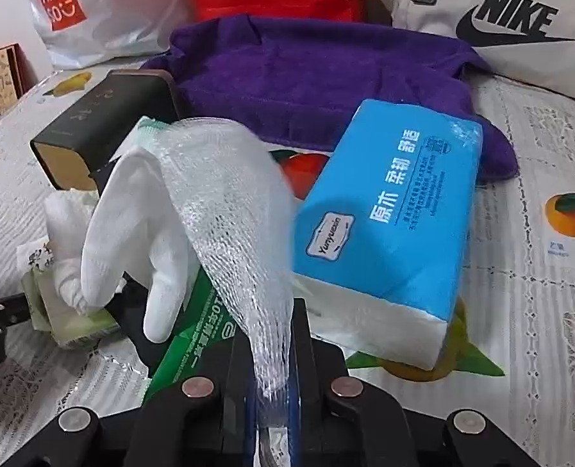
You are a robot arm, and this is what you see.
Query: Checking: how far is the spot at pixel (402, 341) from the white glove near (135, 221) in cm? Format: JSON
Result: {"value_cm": 13.3}
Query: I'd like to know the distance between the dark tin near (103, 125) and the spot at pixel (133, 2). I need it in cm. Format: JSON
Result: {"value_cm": 28.9}
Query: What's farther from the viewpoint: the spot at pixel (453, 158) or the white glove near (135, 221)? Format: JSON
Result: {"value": "spot at pixel (453, 158)"}
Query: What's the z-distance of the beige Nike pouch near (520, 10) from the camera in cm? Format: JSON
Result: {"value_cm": 32.6}
